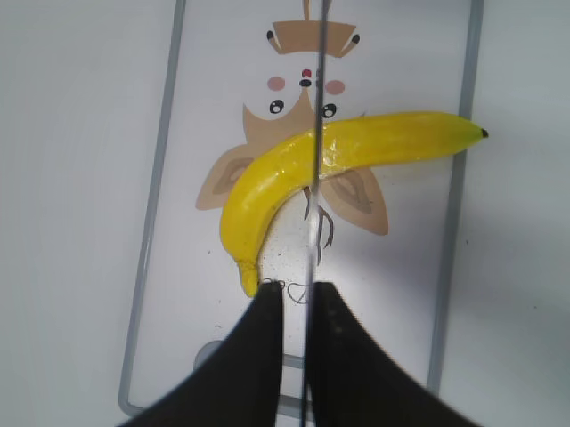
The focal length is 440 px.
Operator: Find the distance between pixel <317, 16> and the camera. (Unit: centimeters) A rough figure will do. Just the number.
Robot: 32
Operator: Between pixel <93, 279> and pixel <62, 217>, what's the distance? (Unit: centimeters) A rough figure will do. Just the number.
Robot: 6
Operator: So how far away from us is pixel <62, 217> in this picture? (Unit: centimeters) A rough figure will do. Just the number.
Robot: 36
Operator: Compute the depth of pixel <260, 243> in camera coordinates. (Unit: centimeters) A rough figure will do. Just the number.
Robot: 30
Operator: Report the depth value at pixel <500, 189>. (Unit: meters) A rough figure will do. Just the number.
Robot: 0.29
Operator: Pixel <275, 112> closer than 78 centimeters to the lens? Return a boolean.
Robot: true
